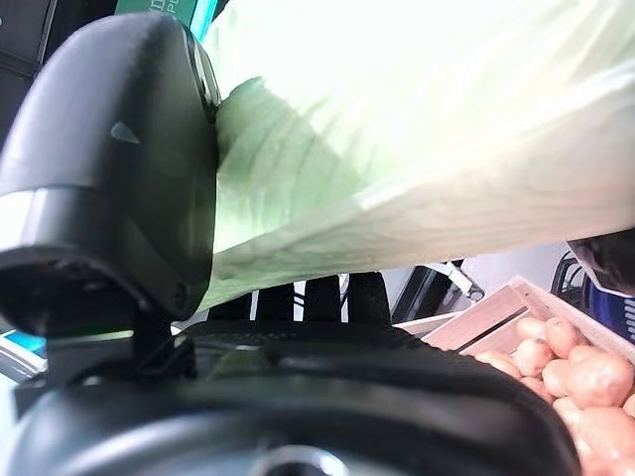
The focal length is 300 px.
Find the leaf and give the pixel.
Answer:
(426, 129)

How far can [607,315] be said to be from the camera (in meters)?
0.569

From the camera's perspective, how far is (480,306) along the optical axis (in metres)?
0.651

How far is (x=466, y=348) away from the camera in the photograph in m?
0.669

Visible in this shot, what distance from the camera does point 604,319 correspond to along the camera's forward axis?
56.8 cm
